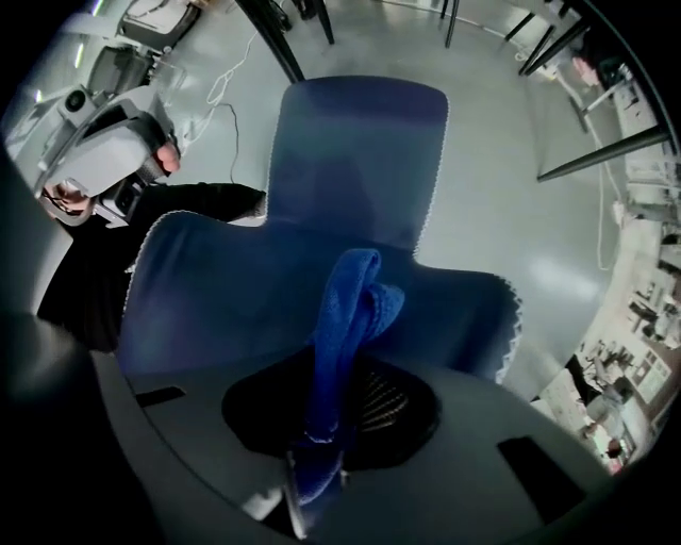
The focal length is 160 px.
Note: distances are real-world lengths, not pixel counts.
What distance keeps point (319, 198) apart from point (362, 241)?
0.438ft

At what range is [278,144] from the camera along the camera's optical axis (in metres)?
0.317

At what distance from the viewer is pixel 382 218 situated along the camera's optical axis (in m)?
0.323

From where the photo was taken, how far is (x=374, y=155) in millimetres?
287

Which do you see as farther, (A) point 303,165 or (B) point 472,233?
(B) point 472,233

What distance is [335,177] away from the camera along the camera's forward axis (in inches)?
12.46

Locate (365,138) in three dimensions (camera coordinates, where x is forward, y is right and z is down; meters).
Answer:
(0.278, 0.056, -0.268)

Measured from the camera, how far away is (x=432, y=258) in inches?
29.19

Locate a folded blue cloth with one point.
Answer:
(347,320)

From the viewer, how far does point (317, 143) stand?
0.299 metres

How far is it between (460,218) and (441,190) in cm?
16.5

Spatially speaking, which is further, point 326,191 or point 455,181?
point 455,181

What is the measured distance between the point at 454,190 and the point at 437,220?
16.9 centimetres

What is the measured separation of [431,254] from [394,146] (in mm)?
616

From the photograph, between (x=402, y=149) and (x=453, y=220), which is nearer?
(x=402, y=149)

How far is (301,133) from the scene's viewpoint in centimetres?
29.8

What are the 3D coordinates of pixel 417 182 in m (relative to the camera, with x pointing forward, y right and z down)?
(0.286, 0.162, -0.175)

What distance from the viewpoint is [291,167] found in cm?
32.9
